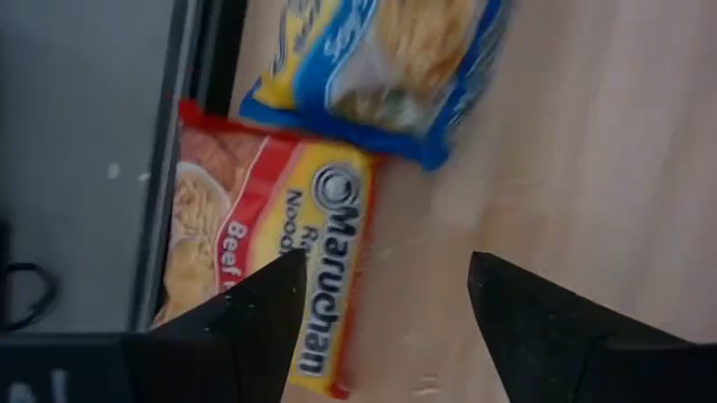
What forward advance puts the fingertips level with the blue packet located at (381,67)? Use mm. about 58 millimeters
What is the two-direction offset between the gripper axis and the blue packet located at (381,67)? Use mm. 2 millimeters to the left, then 58 millimeters up
